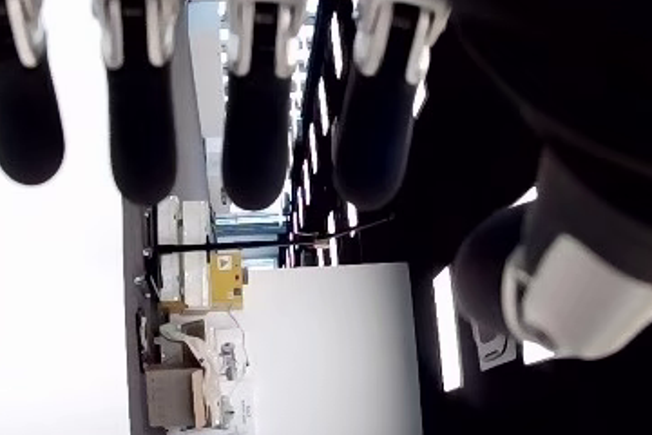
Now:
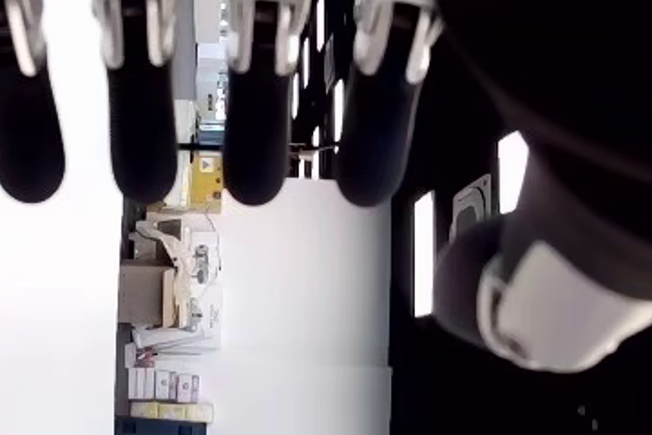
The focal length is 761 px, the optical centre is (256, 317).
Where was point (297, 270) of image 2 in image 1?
[325, 359]
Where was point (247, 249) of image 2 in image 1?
[274, 343]
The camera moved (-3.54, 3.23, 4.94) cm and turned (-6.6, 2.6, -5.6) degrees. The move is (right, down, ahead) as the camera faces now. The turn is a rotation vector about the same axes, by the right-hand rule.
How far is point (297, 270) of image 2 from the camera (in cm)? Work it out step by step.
Same point in image 1: (325, 359)
Lens distortion: small
With the camera's turn undone = (325, 359) rotated by (6.6, -2.6, 5.6) degrees = (290, 276)
Parallax in x = 290 - 297 = -7 px, too small to triangulate
Depth by eye ~ 413.9 cm
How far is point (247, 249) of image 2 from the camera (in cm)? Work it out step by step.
Same point in image 1: (274, 343)
Lens distortion: small
With the camera's turn undone = (274, 343) rotated by (6.6, -2.6, 5.6) degrees = (241, 255)
Parallax in x = 241 - 247 = -6 px, too small to triangulate
Depth by eye ~ 409.3 cm
